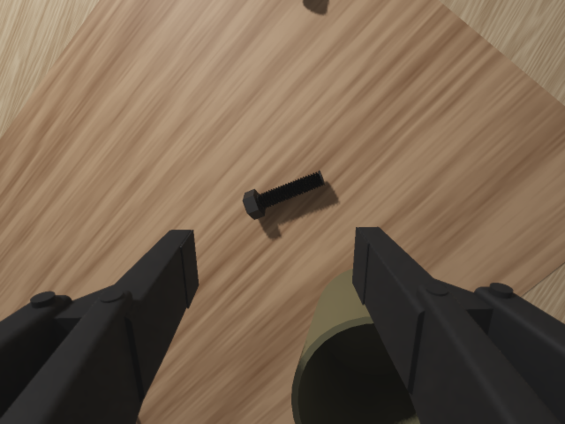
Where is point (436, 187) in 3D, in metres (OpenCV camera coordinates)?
(0.105, -0.017, 0.213)

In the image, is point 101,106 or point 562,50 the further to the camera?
point 101,106

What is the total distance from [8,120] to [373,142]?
327 mm

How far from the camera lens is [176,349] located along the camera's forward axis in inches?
10.28

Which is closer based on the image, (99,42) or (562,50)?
(562,50)

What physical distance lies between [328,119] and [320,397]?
17.8 centimetres

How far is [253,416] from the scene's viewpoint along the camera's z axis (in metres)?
0.249

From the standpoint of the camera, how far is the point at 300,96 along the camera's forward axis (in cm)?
23.1

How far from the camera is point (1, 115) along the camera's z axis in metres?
0.291

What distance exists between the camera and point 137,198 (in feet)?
0.864

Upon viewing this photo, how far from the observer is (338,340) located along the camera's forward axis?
22.8cm

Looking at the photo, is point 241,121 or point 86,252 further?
point 86,252

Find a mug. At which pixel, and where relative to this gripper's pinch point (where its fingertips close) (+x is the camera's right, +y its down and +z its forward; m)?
(347, 367), offset (0.050, 0.094, 0.103)

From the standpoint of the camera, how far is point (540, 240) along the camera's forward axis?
0.202 metres

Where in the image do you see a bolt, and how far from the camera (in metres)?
(279, 194), 0.222 metres

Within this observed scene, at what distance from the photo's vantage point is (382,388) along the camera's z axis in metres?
0.206

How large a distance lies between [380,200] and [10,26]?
36.0 centimetres

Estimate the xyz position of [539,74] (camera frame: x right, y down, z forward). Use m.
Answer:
(0.163, -0.087, 0.199)

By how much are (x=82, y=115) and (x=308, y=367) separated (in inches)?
10.67
